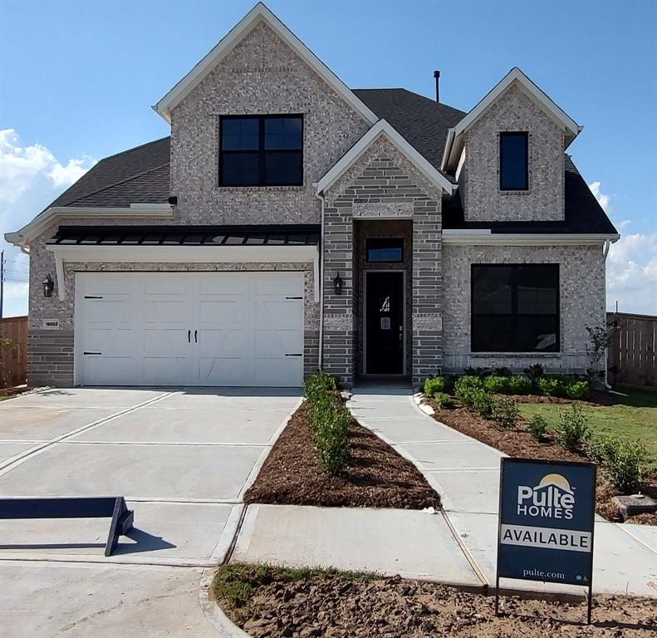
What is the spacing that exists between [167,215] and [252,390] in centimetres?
477

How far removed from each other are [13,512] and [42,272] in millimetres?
10753

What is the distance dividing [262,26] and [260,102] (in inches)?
72.4

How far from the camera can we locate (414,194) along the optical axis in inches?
525

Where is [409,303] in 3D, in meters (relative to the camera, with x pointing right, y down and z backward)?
(2.03, -0.39, -15.03)

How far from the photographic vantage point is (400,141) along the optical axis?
1313 cm

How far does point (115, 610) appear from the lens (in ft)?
11.7

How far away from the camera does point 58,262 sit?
13.7 metres

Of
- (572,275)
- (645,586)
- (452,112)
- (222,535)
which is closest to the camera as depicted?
(645,586)

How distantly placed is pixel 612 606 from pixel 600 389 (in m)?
10.5

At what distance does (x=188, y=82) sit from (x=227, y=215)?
3.28 m

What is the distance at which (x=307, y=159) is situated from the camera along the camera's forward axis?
14.2m

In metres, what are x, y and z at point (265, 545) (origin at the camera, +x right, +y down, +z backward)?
(-0.48, 1.73, -4.55)

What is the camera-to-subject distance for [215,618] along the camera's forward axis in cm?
345

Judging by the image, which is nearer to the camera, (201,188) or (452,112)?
(201,188)

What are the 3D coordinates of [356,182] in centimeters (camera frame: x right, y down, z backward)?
(64, -307, -1341)

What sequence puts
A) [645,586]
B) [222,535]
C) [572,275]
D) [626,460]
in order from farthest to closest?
[572,275] > [626,460] > [222,535] > [645,586]

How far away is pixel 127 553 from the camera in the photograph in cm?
439

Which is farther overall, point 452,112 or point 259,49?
point 452,112

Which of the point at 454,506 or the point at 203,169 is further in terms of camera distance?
the point at 203,169

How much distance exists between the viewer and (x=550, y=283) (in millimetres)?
13617

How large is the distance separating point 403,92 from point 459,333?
11558 mm

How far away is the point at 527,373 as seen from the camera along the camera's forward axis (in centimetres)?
1317
